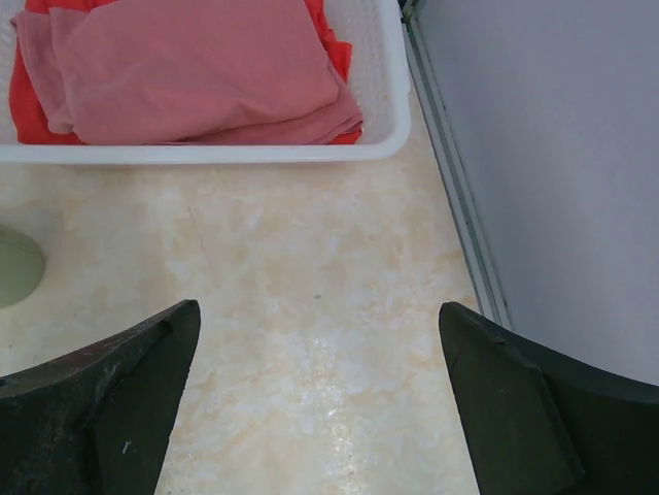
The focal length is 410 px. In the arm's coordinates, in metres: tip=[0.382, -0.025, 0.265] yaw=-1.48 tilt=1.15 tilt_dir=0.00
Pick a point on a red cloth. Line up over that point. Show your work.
Red cloth: pixel (31, 121)
Going straight down, the gripper lands at: (272, 339)
Offset right in the picture ~ -0.206 m
Offset up in the picture ~ 0.165 m
Picture right, in the arm's axes = (cos(yaw), sin(yaw)) = (cos(-1.48), sin(-1.48)) = (0.091, -0.996)
Picture up, in the arm's axes = (-sin(yaw), cos(yaw)) = (0.996, 0.091)
Move = offset right * picture right + offset up * picture up = -0.206 * (0.091, -0.996) + 0.165 * (0.996, 0.091) = (0.146, 0.220) m
Target = tip + move = (0.382, -0.025) + (0.146, 0.220) = (0.528, 0.195) m
Length of the move = sqrt(0.146**2 + 0.220**2) = 0.264 m
Lined up before moving (within 0.02 m)? 0.264 >= 0.02, so no
